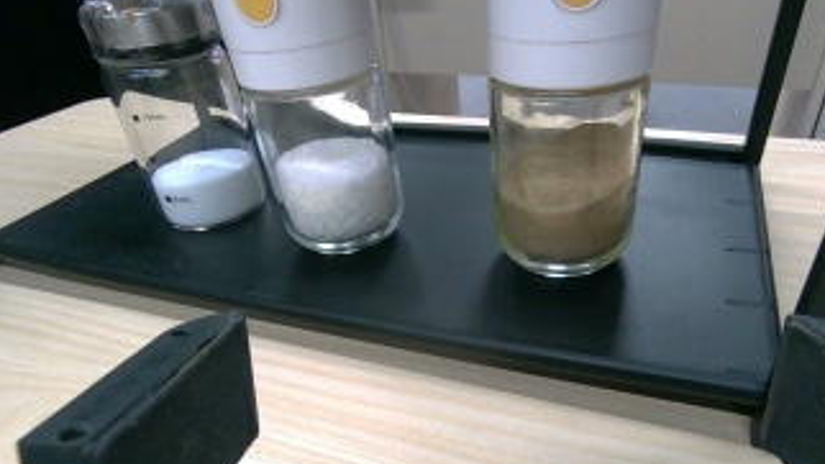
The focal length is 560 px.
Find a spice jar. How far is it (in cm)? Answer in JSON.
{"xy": [570, 32], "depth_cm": 17.3}
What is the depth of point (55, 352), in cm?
24.1
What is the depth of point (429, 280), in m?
0.25
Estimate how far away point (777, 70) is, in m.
0.28
